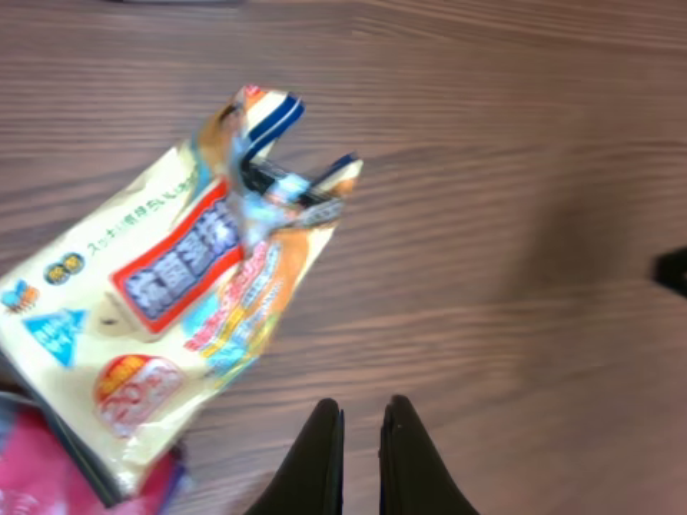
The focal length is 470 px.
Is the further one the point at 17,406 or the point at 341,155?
the point at 341,155

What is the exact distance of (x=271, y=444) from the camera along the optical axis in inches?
11.82

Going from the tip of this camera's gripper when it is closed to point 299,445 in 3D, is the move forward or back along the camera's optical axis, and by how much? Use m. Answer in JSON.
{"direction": "back", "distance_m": 0.022}

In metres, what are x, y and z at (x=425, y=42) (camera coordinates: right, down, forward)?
(0.060, -0.157, 0.337)

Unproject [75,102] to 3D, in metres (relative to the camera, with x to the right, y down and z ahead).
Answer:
(-0.153, -0.088, 0.266)

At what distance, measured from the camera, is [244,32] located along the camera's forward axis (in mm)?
296

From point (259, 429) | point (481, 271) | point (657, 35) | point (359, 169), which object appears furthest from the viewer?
point (657, 35)

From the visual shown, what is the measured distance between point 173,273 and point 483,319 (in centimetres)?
22.7

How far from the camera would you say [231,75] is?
293 mm

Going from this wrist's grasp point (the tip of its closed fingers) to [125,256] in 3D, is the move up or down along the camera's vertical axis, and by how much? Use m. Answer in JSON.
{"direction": "up", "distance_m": 0.034}

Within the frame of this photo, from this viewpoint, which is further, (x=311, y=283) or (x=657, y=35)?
(x=657, y=35)

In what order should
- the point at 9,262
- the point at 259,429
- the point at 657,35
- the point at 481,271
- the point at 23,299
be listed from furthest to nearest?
the point at 657,35 → the point at 481,271 → the point at 259,429 → the point at 9,262 → the point at 23,299

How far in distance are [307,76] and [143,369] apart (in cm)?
20.6

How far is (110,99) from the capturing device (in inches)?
10.71

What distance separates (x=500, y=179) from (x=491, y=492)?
0.24 metres

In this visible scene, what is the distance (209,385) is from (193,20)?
218 mm

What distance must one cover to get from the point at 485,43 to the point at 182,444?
35.4cm

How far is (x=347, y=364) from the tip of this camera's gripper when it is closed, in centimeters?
22.5

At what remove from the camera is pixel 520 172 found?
0.36 m

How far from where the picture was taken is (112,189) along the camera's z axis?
0.27m

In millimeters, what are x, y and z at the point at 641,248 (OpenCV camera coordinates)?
(264, -8, 402)

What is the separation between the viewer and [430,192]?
1.104 ft

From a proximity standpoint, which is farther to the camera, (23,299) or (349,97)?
(349,97)

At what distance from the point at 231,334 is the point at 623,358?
341 mm

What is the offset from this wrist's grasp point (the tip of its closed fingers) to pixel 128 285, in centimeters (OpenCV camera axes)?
(-10.5, -2.0, 13.1)

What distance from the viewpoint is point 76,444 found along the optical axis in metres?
0.21

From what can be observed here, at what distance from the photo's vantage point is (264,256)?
0.833 feet
